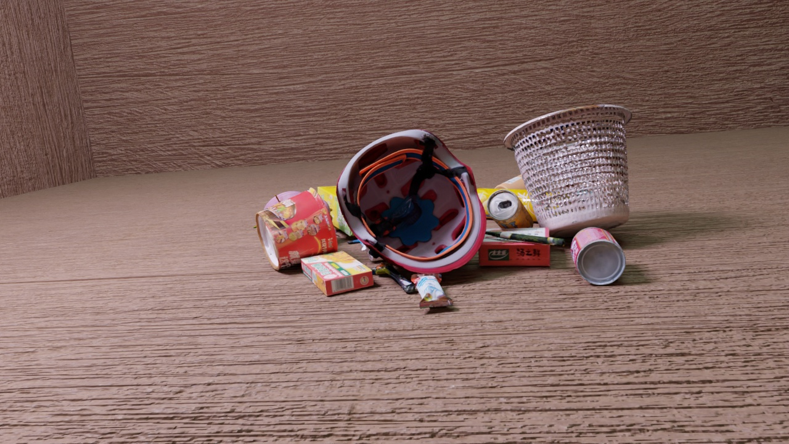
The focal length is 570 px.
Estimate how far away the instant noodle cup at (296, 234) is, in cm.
101.1
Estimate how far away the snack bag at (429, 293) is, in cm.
78.5
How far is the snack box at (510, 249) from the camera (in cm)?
93.3
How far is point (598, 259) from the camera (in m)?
0.79
